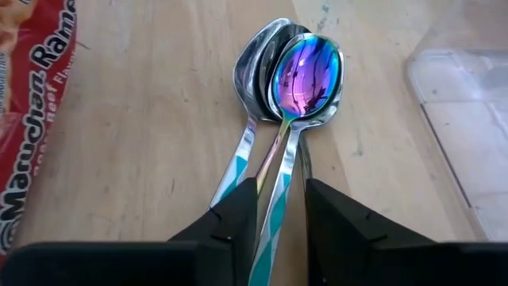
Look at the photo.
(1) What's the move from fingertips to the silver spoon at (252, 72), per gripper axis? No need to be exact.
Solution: 1 centimetre left; 5 centimetres up; 1 centimetre forward.
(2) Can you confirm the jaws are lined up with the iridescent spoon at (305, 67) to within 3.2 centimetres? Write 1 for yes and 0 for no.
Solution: 0
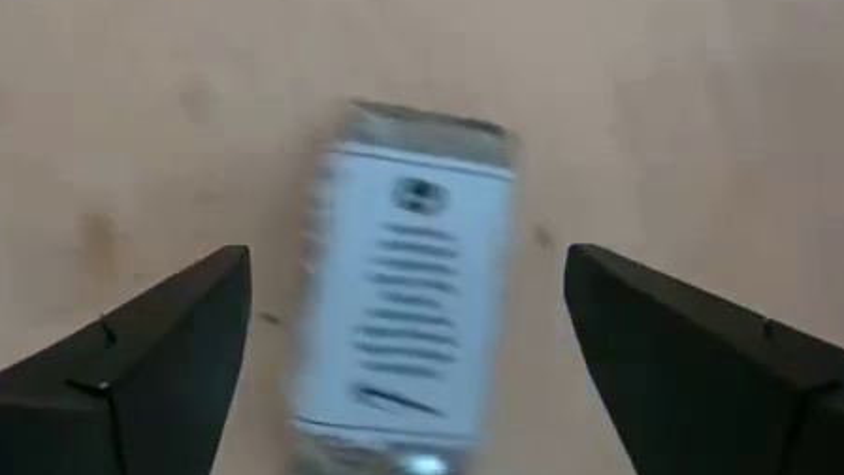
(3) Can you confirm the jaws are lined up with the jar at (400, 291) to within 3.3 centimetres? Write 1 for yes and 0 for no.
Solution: 1
